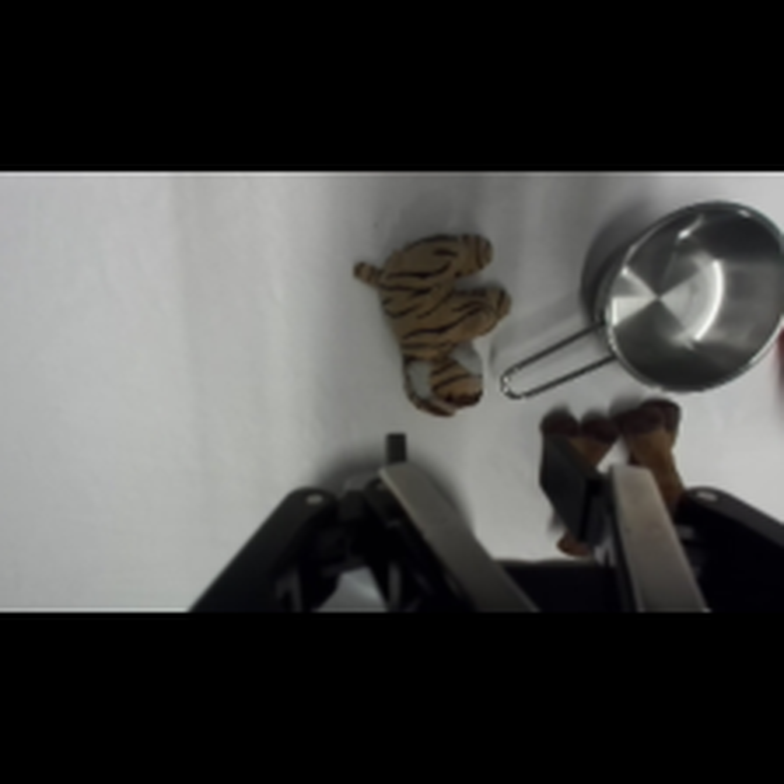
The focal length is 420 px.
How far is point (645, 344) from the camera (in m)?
0.361
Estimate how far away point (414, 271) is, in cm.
28.9
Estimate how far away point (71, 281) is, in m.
0.343
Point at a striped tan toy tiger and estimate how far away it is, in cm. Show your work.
Pixel: (435, 323)
Edge pixels: (417, 247), (482, 394)
Size in pixels = √((482 - 417)² + (394 - 247)²) = 161 px
True size ≈ 11.9 cm
Depth = focal length × true size / size in pixels = 420 × 11.9 / 161 = 31.0 cm
